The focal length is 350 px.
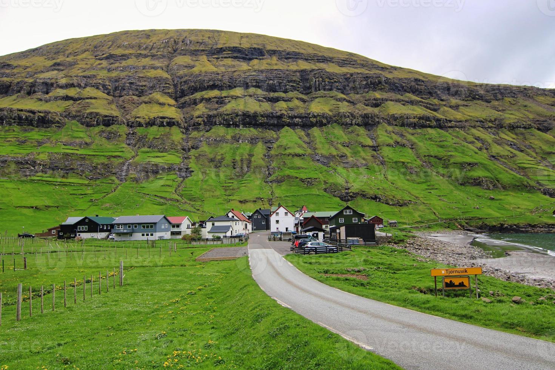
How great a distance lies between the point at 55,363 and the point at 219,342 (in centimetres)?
689

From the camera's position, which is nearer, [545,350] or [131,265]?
[545,350]

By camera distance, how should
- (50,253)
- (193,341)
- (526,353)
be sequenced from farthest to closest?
(50,253) > (193,341) > (526,353)

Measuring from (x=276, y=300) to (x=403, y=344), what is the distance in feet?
31.1

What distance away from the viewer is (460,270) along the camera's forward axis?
21766mm

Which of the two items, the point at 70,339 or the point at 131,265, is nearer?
the point at 70,339

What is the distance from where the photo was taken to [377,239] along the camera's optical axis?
75.3 metres

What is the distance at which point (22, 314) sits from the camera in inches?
902

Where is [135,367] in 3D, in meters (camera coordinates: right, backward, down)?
(-5.76, -14.06, 7.39)

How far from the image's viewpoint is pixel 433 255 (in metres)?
60.3

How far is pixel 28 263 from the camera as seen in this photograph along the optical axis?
148 ft

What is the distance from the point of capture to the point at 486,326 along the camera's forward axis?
1562 cm

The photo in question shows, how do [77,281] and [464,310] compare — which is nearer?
[464,310]

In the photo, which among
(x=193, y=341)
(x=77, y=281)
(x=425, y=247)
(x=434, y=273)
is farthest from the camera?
(x=425, y=247)

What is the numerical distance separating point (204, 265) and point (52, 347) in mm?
31113

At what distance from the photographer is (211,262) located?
5022 cm

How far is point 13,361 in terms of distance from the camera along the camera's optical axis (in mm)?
14977

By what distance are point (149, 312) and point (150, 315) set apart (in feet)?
1.81

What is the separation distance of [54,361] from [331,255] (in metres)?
37.4

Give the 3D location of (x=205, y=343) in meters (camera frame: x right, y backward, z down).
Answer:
(-3.43, -16.64, 7.59)

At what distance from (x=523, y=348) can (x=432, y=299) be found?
7.84 meters

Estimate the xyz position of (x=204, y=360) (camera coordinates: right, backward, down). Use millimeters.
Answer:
(-3062, -14555, 7365)

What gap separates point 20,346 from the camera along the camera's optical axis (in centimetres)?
1670
